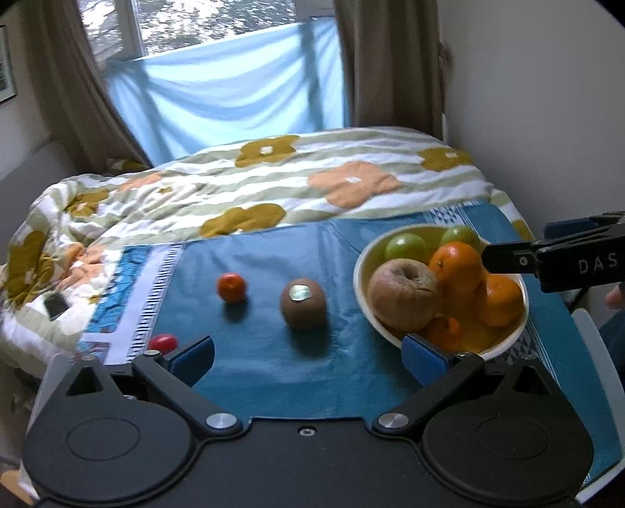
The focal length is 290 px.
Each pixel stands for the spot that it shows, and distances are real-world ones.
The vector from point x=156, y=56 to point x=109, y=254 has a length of 45.3 in.
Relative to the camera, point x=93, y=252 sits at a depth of 33.0 in.
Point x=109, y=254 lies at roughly 32.2 in from the camera.
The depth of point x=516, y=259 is 5.9 in.
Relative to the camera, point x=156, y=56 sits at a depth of 43.0 in.
